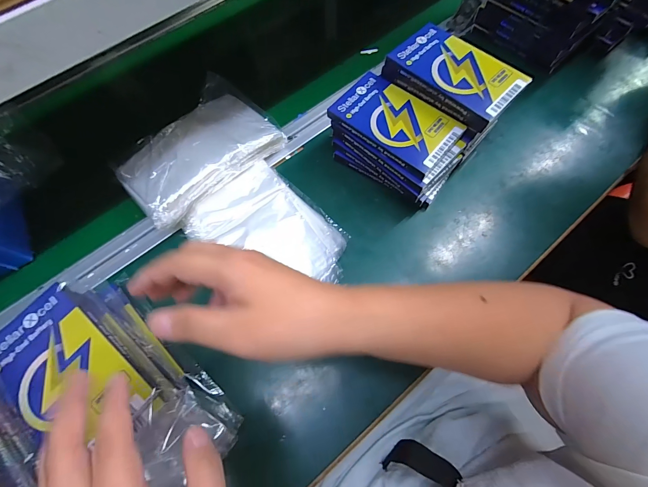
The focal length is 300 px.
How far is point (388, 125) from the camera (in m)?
0.329
